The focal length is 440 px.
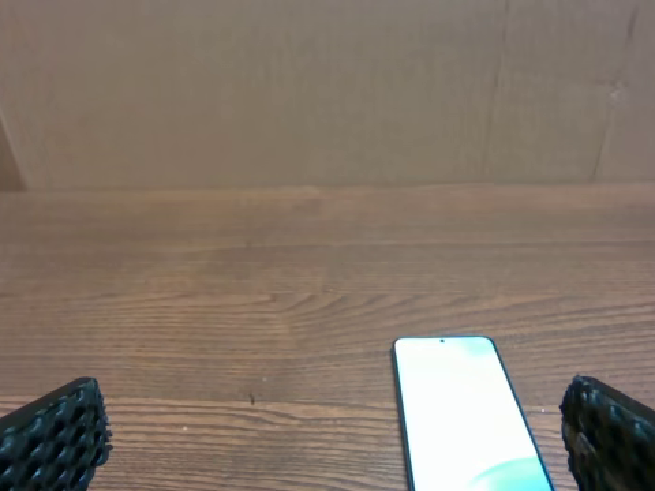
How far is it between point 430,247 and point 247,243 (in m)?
0.200

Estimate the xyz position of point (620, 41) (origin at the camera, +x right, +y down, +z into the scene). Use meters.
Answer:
(0.346, -0.241, 0.524)

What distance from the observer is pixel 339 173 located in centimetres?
62.3

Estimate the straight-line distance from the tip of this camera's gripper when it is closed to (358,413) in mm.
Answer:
214

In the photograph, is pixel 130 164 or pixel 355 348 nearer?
pixel 355 348

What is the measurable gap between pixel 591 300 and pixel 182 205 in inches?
19.12

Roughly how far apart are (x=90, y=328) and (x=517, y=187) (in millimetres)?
531

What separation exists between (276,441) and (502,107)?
0.489 metres

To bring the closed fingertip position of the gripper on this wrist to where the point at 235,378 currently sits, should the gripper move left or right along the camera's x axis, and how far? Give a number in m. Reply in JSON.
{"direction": "left", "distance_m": 0.066}

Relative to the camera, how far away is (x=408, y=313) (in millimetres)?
380

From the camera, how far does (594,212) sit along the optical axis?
524mm

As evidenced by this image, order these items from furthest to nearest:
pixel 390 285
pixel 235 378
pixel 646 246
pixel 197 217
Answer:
pixel 197 217 → pixel 646 246 → pixel 390 285 → pixel 235 378

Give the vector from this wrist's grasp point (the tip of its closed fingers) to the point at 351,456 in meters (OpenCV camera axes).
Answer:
(0.017, 0.094, 0.172)

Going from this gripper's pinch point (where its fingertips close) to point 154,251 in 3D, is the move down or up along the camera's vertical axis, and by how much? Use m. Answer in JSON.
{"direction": "up", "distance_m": 0.027}

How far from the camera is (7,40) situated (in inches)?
22.26

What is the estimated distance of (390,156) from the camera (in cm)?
60.6

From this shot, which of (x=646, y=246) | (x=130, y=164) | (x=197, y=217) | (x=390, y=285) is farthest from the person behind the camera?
(x=130, y=164)

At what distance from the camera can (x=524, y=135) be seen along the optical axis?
0.583 metres

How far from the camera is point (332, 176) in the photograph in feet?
2.050

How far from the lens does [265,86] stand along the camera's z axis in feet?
1.877

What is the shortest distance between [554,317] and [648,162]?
1.202ft

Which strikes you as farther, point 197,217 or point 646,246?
point 197,217

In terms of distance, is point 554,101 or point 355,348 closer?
point 355,348

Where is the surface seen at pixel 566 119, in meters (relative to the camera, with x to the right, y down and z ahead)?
(0.307, -0.162, 0.570)

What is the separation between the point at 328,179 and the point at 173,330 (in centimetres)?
33.0

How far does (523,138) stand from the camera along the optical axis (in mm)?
585

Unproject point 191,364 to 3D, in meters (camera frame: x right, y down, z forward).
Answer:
(-0.105, 0.092, 0.340)
